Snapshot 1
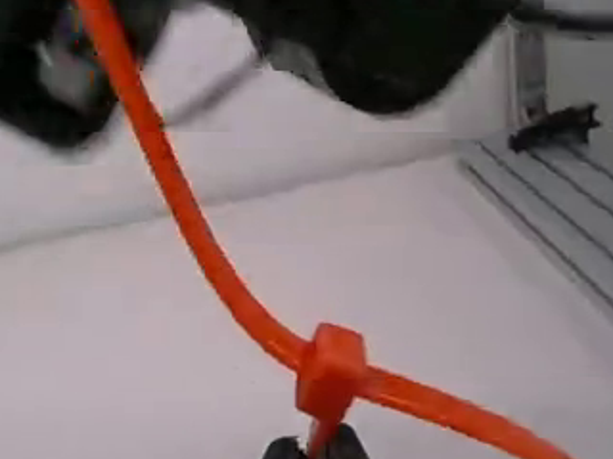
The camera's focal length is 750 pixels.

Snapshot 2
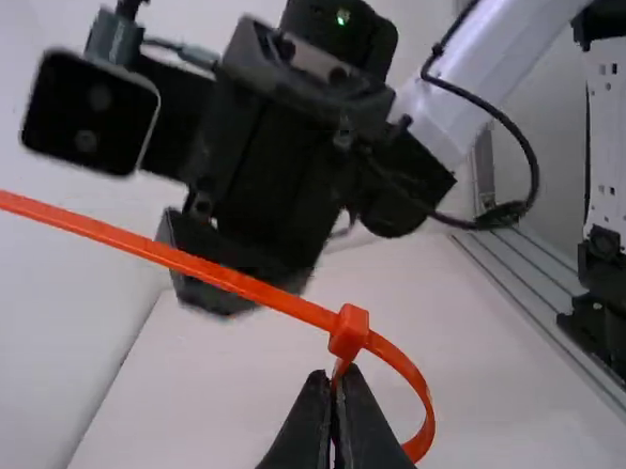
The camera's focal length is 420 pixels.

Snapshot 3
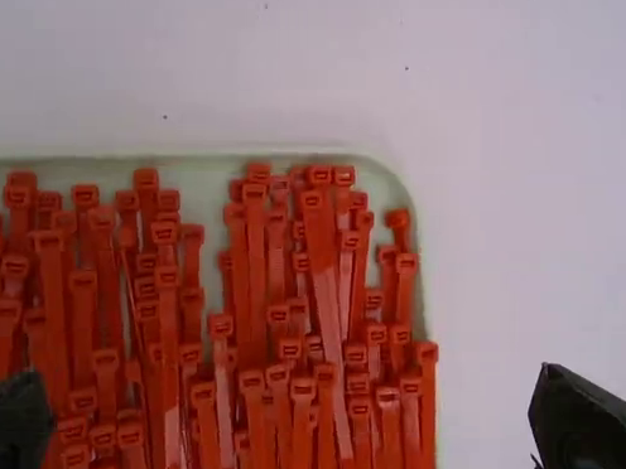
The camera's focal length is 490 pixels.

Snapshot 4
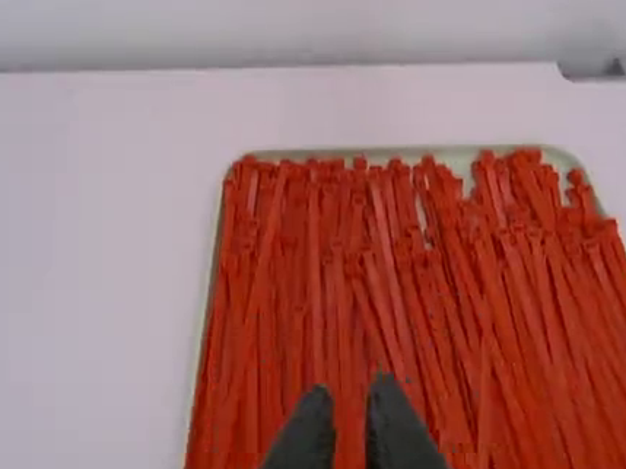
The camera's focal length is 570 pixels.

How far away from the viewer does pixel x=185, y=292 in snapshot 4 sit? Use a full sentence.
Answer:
Looking through the camera, pixel x=185, y=292 in snapshot 4 is about 14.1 in away.
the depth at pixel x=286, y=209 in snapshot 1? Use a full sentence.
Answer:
Seen from the camera, pixel x=286, y=209 in snapshot 1 lies at a depth of 35.7 in.
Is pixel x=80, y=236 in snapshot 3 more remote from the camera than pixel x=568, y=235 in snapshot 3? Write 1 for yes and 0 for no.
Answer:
0
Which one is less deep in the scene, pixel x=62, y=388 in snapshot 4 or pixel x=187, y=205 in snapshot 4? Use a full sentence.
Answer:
In the comparison between pixel x=62, y=388 in snapshot 4 and pixel x=187, y=205 in snapshot 4, the closer to the camera is pixel x=62, y=388 in snapshot 4.
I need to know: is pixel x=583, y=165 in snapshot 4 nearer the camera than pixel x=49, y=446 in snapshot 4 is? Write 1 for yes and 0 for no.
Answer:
0
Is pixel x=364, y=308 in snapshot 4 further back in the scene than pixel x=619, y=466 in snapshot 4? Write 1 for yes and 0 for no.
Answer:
1
